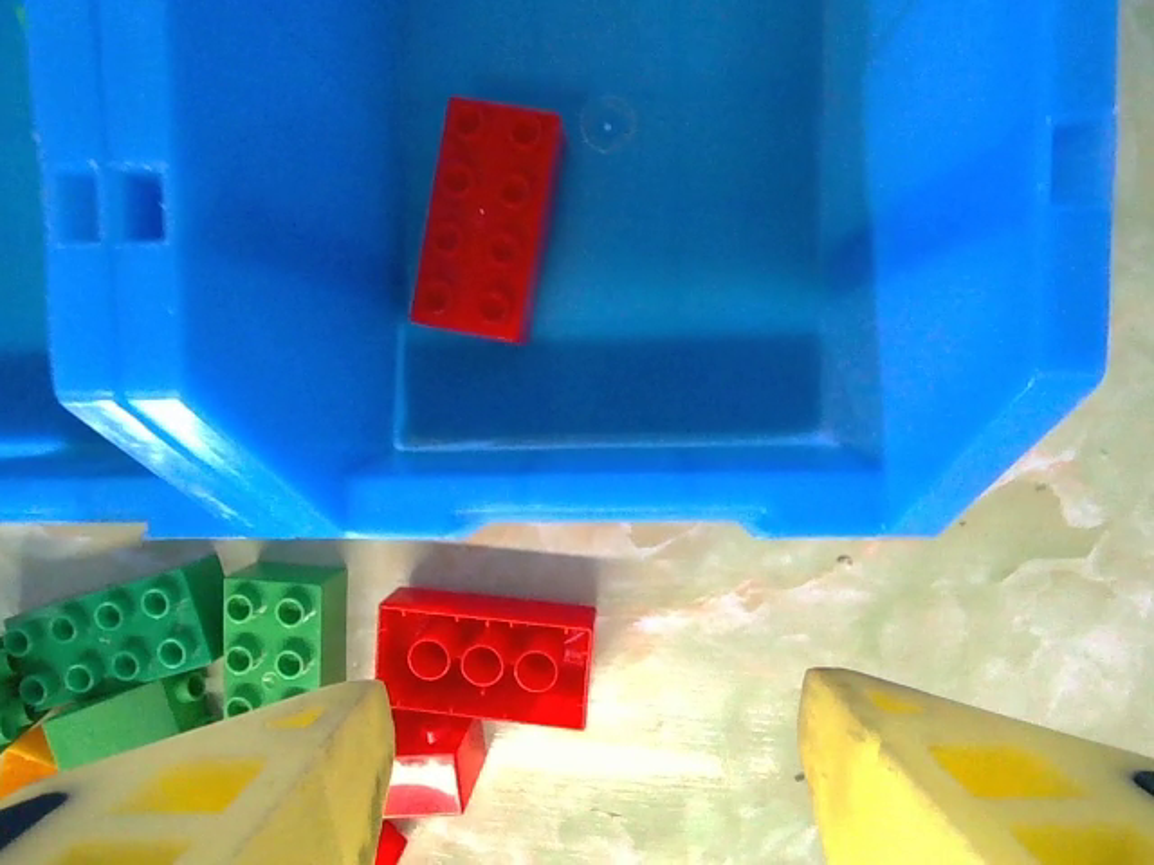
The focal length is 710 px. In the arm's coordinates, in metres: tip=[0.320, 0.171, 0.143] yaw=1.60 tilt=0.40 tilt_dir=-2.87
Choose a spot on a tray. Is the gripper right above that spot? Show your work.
Tray: at (595, 487)
Where the gripper would land: (634, 532)
Error right in the image ~ -0.006 m
Error up in the image ~ 0.020 m
Image right, in the arm's axes = (cos(yaw), sin(yaw)) = (cos(1.60), sin(1.60)) = (-0.029, 1.000)
Image up, in the arm's axes = (-sin(yaw), cos(yaw)) = (-1.000, -0.029)
Move = error right * image right + error up * image up = -0.006 * (-0.029, 1.000) + 0.020 * (-1.000, -0.029) = (-0.020, -0.007) m
New position = tip + move = (0.320, 0.171) + (-0.020, -0.007) = (0.300, 0.164) m
Distance to move = sqrt((-0.020)**2 + (-0.007)**2) = 0.021 m
Lined up (within 0.02 m)? 0.021 >= 0.02, so no
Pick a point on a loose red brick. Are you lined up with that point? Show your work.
Loose red brick: at (484, 658)
Where the gripper would land: (634, 532)
Error right in the image ~ -0.045 m
Error up in the image ~ -0.035 m
Image right, in the arm's axes = (cos(yaw), sin(yaw)) = (cos(1.60), sin(1.60)) = (-0.029, 1.000)
Image up, in the arm's axes = (-sin(yaw), cos(yaw)) = (-1.000, -0.029)
Move = error right * image right + error up * image up = -0.045 * (-0.029, 1.000) + (-0.035) * (-1.000, -0.029) = (0.036, -0.044) m
New position = tip + move = (0.320, 0.171) + (0.036, -0.044) = (0.356, 0.127) m
Distance to move = sqrt(0.036**2 + (-0.044)**2) = 0.057 m
Lined up (within 0.02 m)? 0.057 >= 0.02, so no
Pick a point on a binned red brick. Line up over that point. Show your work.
Binned red brick: at (487, 217)
Where the gripper would land: (634, 532)
Error right in the image ~ -0.037 m
Error up in the image ~ 0.093 m
Image right, in the arm's axes = (cos(yaw), sin(yaw)) = (cos(1.60), sin(1.60)) = (-0.029, 1.000)
Image up, in the arm's axes = (-sin(yaw), cos(yaw)) = (-1.000, -0.029)
Move = error right * image right + error up * image up = -0.037 * (-0.029, 1.000) + 0.093 * (-1.000, -0.029) = (-0.092, -0.040) m
New position = tip + move = (0.320, 0.171) + (-0.092, -0.040) = (0.228, 0.131) m
Distance to move = sqrt((-0.092)**2 + (-0.040)**2) = 0.100 m
Lined up to begin with (within 0.02 m)? 0.100 >= 0.02, so no
